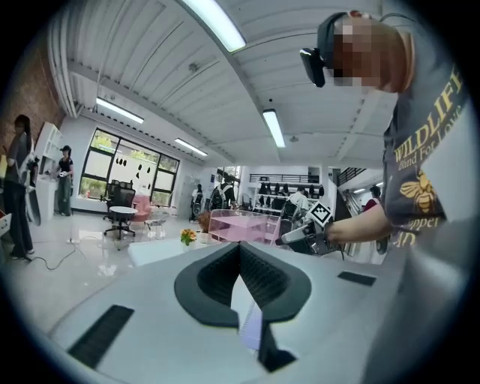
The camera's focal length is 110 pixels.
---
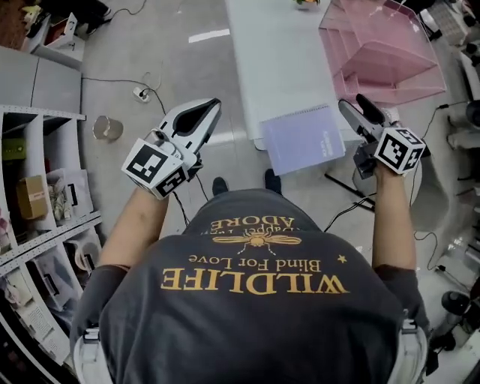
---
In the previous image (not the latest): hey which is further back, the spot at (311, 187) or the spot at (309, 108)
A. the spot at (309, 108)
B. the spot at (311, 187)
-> B
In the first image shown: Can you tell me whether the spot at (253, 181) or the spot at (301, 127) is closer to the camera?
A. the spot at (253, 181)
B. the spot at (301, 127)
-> B
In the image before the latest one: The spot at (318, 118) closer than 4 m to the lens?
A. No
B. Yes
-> B
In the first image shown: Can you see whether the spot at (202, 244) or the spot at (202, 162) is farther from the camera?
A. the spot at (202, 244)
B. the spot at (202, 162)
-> B
